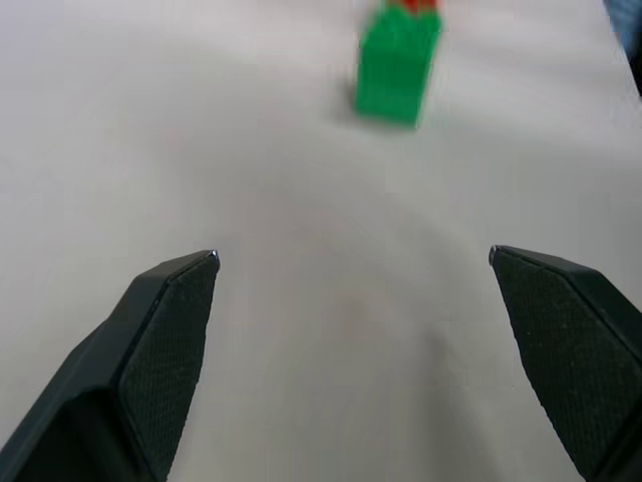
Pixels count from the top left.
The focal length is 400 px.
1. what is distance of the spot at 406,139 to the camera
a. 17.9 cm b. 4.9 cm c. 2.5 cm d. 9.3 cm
a
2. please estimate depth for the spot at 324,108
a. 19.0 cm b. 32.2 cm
a
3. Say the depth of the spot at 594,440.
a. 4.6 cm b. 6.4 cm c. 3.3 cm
b
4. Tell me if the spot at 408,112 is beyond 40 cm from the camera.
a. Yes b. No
b
